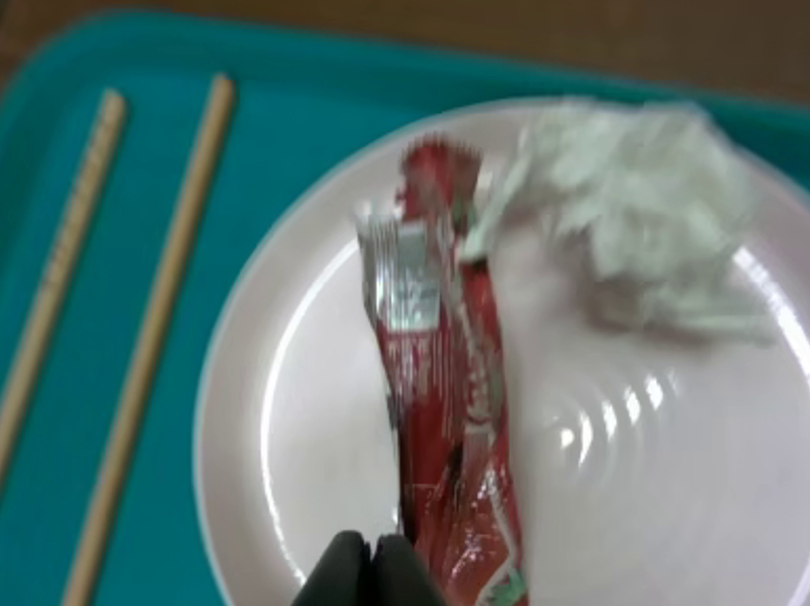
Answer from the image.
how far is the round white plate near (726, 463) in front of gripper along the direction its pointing around 7.6 cm
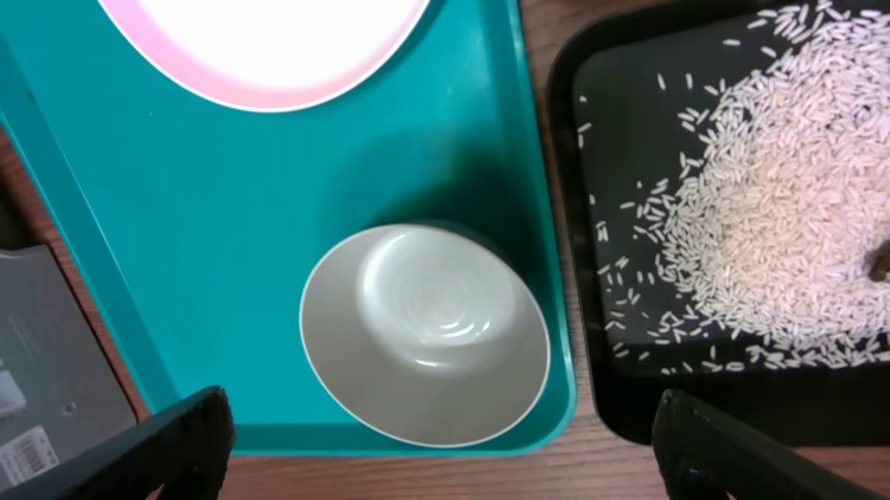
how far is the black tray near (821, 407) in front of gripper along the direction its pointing around 9.9 cm
